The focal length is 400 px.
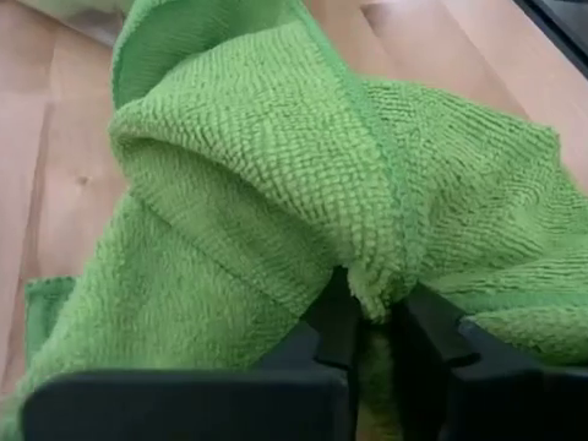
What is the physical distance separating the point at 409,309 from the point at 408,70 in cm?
12.3

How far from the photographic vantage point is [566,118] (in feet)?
0.502

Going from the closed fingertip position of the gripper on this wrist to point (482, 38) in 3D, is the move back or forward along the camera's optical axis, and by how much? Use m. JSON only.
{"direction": "forward", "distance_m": 0.074}

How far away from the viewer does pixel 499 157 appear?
10.1cm

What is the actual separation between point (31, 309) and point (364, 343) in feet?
0.280

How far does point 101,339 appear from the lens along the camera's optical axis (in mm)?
97

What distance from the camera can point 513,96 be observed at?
159 millimetres

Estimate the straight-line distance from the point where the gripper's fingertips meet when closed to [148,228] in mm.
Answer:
62

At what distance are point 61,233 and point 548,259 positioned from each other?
13.2cm

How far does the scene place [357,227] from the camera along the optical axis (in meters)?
0.083

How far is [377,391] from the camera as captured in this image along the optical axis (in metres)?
0.088

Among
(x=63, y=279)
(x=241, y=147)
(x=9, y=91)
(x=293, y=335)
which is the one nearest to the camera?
(x=293, y=335)

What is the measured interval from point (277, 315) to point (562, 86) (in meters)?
0.162

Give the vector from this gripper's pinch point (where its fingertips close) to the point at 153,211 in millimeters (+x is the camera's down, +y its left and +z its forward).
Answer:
(-23, 59, 5)

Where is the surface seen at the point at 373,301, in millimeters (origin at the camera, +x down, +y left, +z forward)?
(18, -17, 85)

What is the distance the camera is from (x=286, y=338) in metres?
0.068

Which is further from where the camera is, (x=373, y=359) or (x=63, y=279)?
(x=63, y=279)

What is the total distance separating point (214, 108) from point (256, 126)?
1.2 centimetres

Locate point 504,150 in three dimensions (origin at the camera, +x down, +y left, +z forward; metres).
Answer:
(-0.019, -0.057, 0.102)

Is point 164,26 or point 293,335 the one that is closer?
point 293,335

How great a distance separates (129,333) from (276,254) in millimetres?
40

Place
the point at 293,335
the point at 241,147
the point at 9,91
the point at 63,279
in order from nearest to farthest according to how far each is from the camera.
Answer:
1. the point at 293,335
2. the point at 241,147
3. the point at 63,279
4. the point at 9,91

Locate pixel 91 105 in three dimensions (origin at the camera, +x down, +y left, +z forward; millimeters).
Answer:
(-41, 72, 150)

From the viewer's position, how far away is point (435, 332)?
67 millimetres

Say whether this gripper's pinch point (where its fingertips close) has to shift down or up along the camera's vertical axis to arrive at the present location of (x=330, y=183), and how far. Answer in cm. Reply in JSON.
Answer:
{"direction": "up", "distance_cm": 2.8}

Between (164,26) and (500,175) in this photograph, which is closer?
(500,175)

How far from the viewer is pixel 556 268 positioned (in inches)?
3.49
